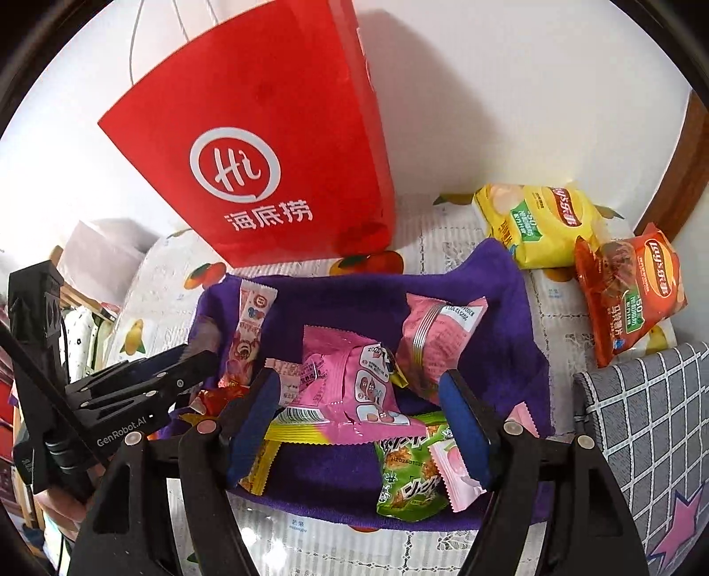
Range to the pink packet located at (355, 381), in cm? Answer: 14.8
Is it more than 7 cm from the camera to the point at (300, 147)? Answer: Yes.
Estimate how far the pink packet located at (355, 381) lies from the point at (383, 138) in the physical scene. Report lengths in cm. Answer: 24.8
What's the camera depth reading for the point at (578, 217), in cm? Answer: 22.3
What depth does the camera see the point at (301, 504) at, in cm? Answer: 16.0
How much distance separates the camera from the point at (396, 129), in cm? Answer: 26.5
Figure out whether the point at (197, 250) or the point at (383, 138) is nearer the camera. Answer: point at (383, 138)
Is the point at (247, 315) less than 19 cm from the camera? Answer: No.
